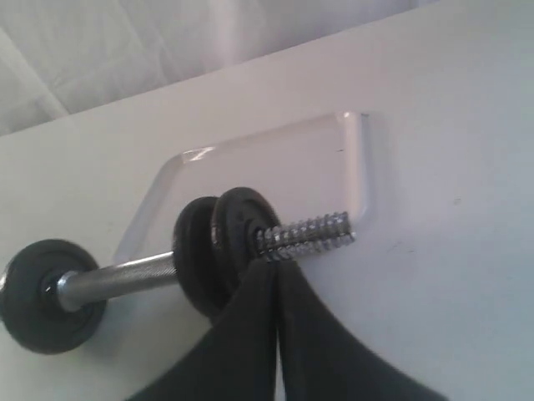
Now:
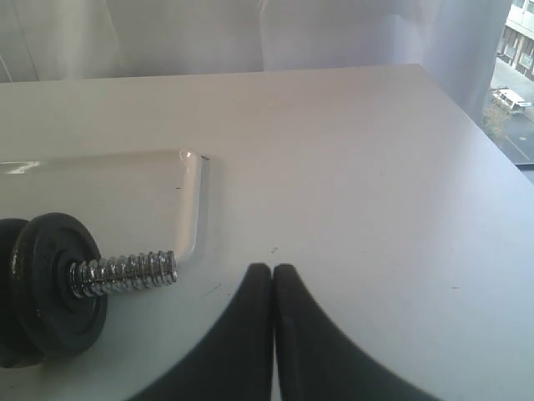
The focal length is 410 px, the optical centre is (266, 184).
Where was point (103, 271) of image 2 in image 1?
[286, 235]
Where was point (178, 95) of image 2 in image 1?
[326, 57]
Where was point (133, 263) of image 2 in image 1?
[311, 226]
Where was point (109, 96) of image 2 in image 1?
[263, 74]
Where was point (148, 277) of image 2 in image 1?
[328, 239]
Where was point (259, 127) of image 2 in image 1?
[419, 70]
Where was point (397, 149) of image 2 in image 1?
out of view
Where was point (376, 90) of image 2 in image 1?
out of view
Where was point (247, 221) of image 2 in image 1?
[419, 174]
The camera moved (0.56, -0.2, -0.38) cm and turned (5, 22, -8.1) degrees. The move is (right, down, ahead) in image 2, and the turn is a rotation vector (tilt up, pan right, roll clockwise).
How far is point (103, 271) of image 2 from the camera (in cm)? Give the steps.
Same point in image 1: (286, 235)
Lens distortion: small
With the camera's turn undone = (286, 235) rotated by (-5, -22, 8.1) degrees = (112, 267)
Disparity in x = 112 - 103 = 9 px, too small to triangulate
Depth ≈ 24.8 cm
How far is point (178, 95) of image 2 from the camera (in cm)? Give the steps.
Same point in image 1: (326, 57)
Lens distortion: small
With the camera's turn undone = (326, 57) rotated by (-5, -22, 8.1) degrees = (182, 93)
Disparity in x = 182 - 178 = 4 px, too small to triangulate
Depth ≈ 68.5 cm
